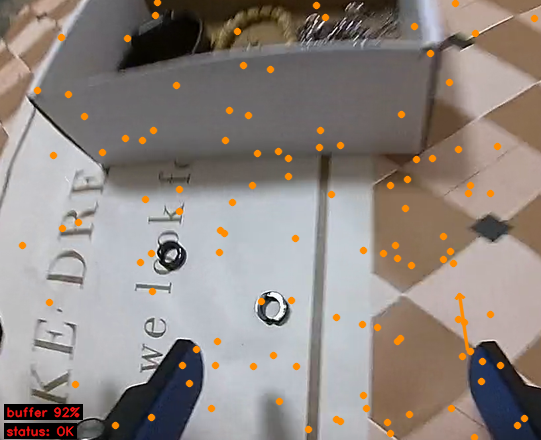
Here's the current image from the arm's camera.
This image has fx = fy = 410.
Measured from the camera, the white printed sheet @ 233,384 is 16.1cm away.
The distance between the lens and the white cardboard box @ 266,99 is 16.0cm.
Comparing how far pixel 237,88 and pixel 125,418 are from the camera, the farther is pixel 237,88.
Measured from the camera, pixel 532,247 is 15.2cm away.
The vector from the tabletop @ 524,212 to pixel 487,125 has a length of 5.0cm.
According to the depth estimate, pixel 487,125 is 18.1cm from the camera.
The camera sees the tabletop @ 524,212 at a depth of 15.9cm.
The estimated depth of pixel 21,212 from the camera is 23.3cm.
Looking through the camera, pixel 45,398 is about 17.9cm away.
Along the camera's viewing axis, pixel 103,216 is 21.3cm out.
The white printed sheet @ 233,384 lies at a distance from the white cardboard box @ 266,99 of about 11.7cm.
